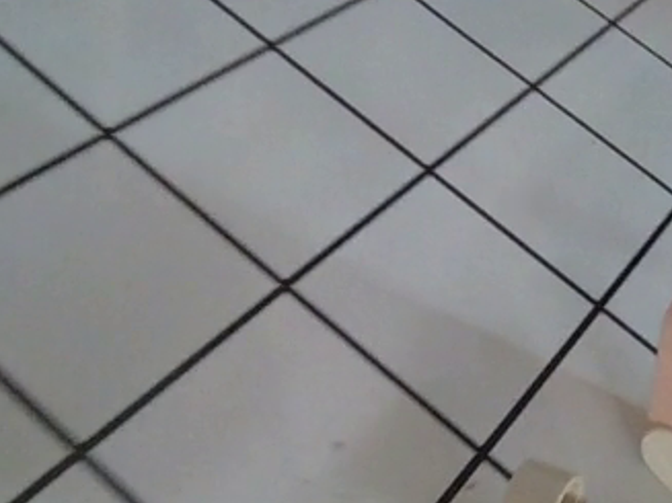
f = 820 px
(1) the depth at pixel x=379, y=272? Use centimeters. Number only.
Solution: 33.9
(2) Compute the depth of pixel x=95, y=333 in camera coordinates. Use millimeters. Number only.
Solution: 293
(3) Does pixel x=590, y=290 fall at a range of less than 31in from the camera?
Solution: yes
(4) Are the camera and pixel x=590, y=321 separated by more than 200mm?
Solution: yes
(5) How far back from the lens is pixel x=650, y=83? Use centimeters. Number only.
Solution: 47.0
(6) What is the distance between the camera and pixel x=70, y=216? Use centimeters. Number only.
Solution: 32.1
